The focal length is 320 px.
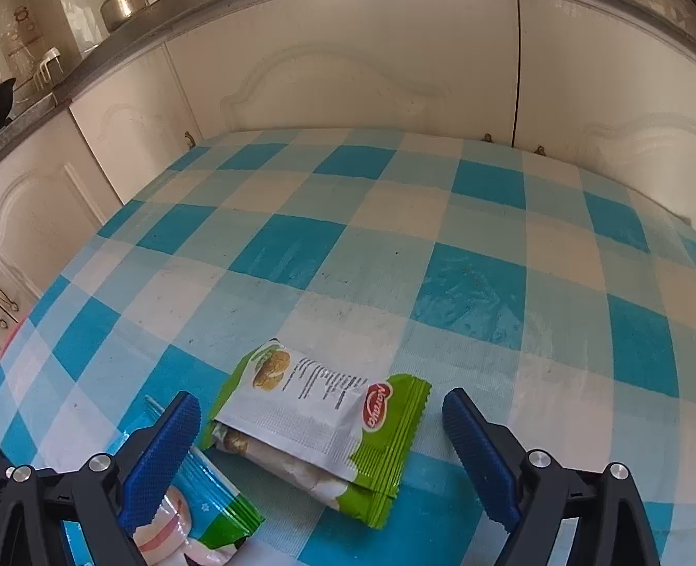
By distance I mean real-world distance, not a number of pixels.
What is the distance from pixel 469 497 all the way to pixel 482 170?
0.742 feet

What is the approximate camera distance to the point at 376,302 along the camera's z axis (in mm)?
156

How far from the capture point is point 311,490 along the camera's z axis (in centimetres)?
8.7

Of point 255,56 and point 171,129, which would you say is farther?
point 171,129

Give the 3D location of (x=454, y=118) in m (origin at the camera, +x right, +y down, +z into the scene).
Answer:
(0.102, -0.156, 0.262)

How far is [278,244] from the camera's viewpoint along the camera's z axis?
194mm

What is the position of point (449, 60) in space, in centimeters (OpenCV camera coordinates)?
(9.1, -19.5, 22.0)

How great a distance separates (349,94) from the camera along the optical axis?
0.934 feet

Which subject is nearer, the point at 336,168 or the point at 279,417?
the point at 279,417

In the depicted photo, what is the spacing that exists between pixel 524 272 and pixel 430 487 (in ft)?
0.40

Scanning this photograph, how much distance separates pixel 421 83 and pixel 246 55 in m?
0.19

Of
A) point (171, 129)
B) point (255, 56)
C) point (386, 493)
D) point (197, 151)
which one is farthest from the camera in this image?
point (171, 129)

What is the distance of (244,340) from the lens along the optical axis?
14.8 cm

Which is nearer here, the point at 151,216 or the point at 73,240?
the point at 151,216

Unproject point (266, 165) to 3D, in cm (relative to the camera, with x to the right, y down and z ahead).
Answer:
(-7.2, -10.8, 27.2)

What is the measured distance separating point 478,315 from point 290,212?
0.14 m

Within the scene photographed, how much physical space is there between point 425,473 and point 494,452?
0.04 m

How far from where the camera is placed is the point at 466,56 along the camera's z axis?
210 mm

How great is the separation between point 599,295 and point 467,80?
0.21 metres

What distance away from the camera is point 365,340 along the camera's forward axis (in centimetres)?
14.2

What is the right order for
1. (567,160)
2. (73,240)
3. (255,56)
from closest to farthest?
(567,160)
(255,56)
(73,240)

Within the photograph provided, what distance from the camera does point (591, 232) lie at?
6.87 inches

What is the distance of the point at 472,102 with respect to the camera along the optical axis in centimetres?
24.1
